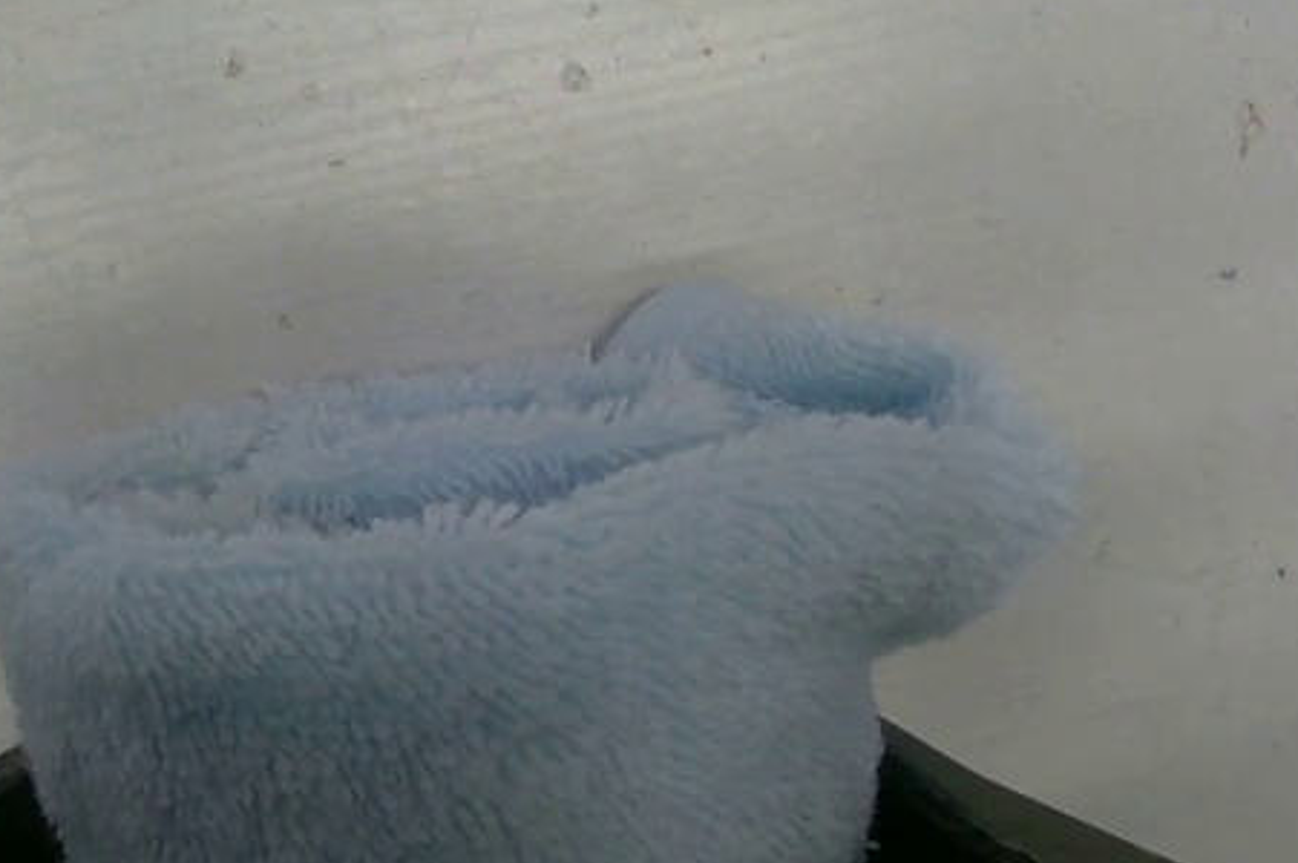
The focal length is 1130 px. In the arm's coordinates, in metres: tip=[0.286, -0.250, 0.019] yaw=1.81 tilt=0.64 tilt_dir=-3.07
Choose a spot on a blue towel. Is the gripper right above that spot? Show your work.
Blue towel: at (444, 691)
Spot straight below the gripper: (469, 712)
Offset right in the image ≈ -0.008 m
Offset up in the image ≈ 0.026 m
Image right, in the arm's axes = (cos(yaw), sin(yaw)) = (cos(1.81), sin(1.81)) = (-0.237, 0.972)
Image up, in the arm's axes = (-sin(yaw), cos(yaw)) = (-0.972, -0.237)
Move = offset right × image right + offset up × image up = -0.008 × (-0.237, 0.972) + 0.026 × (-0.972, -0.237) = (-0.023, -0.014) m
Goal = tip + move = (0.286, -0.250) + (-0.023, -0.014) = (0.263, -0.264) m
Length of the move = √((-0.023)² + (-0.014)²) = 0.027 m
Lined up (within 0.02 m)? 0.027 ≥ 0.02, so no
